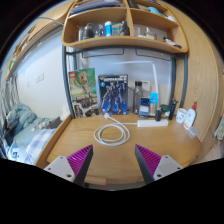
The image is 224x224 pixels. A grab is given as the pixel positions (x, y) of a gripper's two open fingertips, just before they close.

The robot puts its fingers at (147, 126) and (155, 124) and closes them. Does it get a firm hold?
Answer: No

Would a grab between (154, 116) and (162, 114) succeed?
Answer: Yes

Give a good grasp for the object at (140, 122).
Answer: [[152, 113], [164, 116]]

